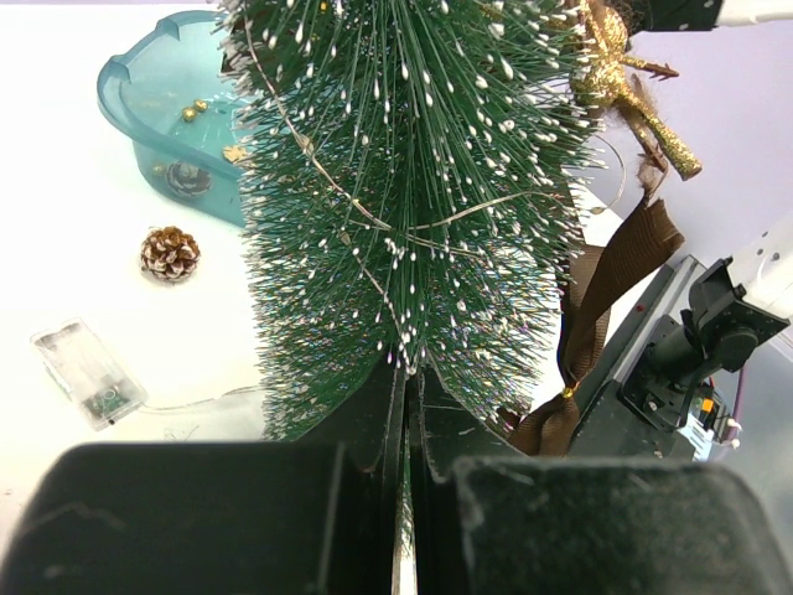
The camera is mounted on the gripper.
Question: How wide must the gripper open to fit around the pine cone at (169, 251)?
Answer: 4.2 centimetres

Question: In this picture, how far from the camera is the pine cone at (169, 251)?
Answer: 37.7 centimetres

